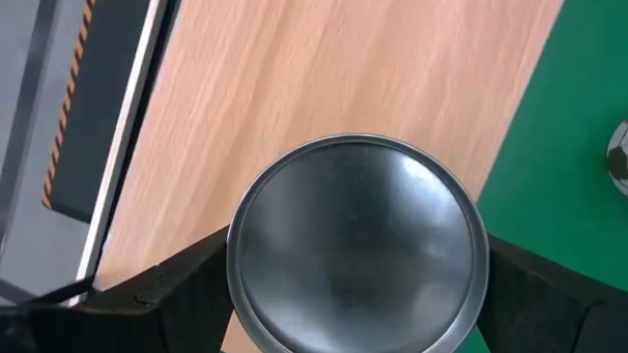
Operator: Is the round can near 357,246 more distant from the camera than 0.048 m?
Robot: Yep.
Operator: how far apart the light-wood shelf board near 325,72 and the round can near 357,246
No need to be exact.
Robot: Approx. 0.12 m.
Operator: Okay, the light-wood shelf board near 325,72 versus the spot at 359,174: which one's closer to the camera?
Robot: The spot at 359,174.
